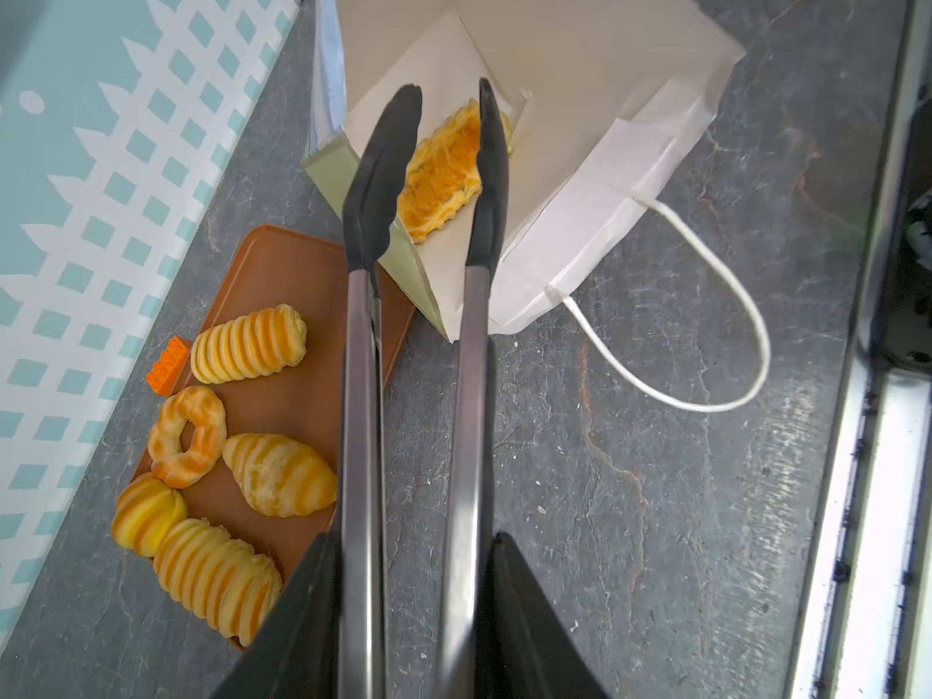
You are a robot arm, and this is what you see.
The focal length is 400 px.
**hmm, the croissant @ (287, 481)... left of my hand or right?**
Left, no doubt.

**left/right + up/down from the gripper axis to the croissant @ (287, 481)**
The sideways and vertical offset from the gripper's axis to the croissant @ (287, 481) is 11.0 cm to the left and 18.7 cm down.

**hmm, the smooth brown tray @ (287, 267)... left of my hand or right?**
Left, no doubt.

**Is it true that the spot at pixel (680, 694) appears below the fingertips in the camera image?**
Yes.

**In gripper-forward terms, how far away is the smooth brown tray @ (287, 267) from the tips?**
40.8 cm along the approach axis.

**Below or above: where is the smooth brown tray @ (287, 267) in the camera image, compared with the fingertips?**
The smooth brown tray @ (287, 267) appears above the fingertips in the camera image.

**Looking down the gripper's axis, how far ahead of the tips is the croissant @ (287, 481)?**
20.5 cm more.

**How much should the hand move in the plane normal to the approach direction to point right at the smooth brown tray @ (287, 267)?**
Go 14.7 cm to the left and 6.3 cm down.

